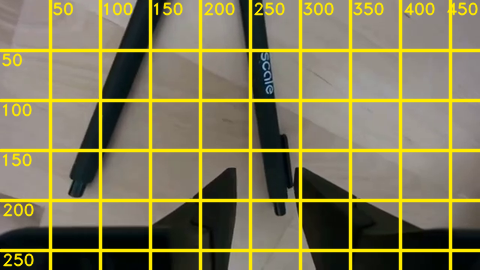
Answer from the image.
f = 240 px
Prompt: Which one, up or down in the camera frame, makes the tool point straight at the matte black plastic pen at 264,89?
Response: Up

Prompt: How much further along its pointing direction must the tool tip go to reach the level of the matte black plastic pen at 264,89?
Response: About 2.2 cm

